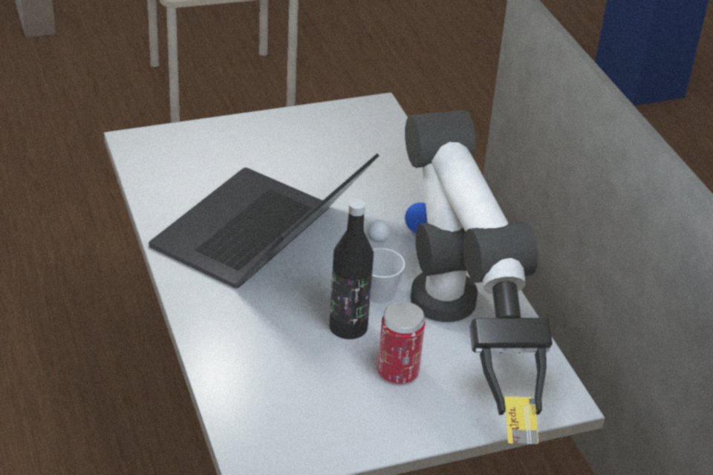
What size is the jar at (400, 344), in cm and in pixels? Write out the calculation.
Actual size ≈ 15.6 cm
Edge pixels: (397, 383), (405, 302)
Apparent size = √((405 - 397)² + (383 - 302)²) = 81 px
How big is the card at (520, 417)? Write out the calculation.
Actual size ≈ 8.3 cm
Edge pixels: (519, 397), (523, 443)
Apparent size = √((523 - 519)² + (443 - 397)²) = 46 px
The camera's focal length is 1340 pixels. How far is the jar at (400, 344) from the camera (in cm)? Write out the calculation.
Distance = focal length × actual size / apparent size = 1340 × 15.6 / 81 = 258.1 cm
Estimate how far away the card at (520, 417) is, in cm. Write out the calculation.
Distance = focal length × actual size / apparent size = 1340 × 8.3 / 46 = 241.8 cm
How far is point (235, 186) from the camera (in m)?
2.932
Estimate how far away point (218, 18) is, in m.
4.831
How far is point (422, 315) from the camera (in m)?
2.438
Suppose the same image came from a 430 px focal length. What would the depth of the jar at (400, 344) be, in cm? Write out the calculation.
Distance = focal length × actual size / apparent size = 430 × 15.6 / 81 = 82.8 cm
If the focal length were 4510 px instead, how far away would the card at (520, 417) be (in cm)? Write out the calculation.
Distance = focal length × actual size / apparent size = 4510 × 8.3 / 46 = 813.8 cm
